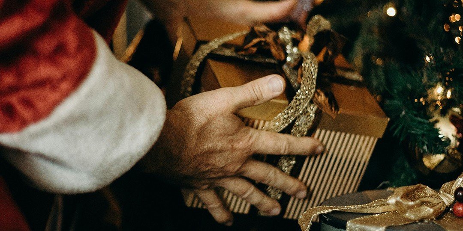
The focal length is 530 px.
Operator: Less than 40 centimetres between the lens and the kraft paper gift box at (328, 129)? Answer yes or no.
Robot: No.
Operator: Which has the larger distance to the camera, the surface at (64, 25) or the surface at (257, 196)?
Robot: The surface at (257, 196).
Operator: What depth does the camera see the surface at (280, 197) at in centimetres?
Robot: 60.2 centimetres.
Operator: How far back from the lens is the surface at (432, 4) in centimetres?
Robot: 58.5 centimetres.
